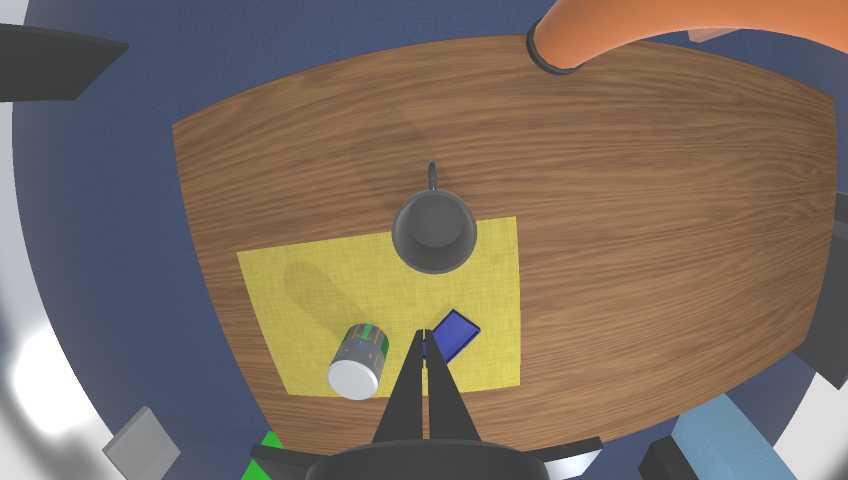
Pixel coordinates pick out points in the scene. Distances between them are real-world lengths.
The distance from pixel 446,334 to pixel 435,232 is 170 mm.
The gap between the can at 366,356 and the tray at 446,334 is 42 mm.
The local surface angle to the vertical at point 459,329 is 90°.
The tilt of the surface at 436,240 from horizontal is 0°.
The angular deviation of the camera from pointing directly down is 16°.
